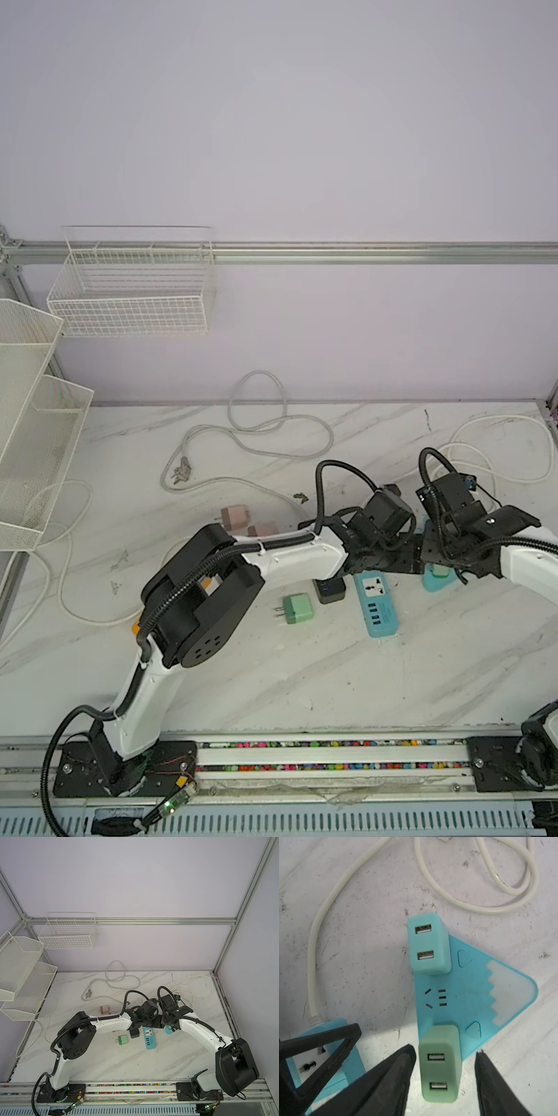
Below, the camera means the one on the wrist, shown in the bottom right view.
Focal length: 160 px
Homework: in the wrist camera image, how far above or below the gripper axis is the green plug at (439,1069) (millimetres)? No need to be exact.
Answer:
down 17 millimetres
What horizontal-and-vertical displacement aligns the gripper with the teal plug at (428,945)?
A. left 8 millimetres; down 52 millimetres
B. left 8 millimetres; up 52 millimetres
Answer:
B
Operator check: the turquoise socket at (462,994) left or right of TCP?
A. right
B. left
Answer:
A
